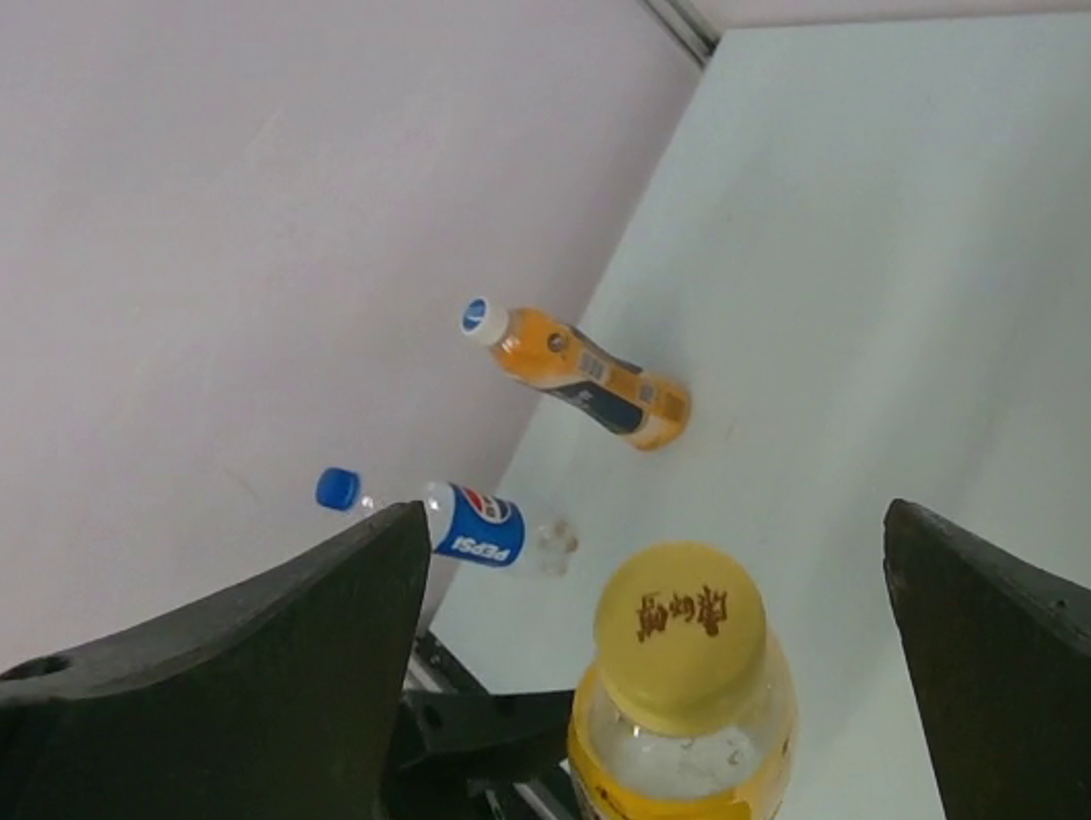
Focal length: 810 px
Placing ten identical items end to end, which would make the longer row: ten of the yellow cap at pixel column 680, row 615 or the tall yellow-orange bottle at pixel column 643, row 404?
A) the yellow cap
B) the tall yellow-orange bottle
B) the tall yellow-orange bottle

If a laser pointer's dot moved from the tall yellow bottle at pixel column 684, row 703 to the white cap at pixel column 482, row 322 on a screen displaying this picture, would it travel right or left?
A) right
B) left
B) left

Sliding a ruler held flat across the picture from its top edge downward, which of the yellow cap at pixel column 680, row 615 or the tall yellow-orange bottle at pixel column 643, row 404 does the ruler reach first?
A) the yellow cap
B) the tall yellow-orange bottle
B) the tall yellow-orange bottle

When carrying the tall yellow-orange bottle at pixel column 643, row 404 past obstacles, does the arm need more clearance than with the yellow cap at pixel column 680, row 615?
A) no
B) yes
B) yes

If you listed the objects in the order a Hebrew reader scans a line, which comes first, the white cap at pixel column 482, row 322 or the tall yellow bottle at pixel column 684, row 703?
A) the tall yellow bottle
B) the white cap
A) the tall yellow bottle

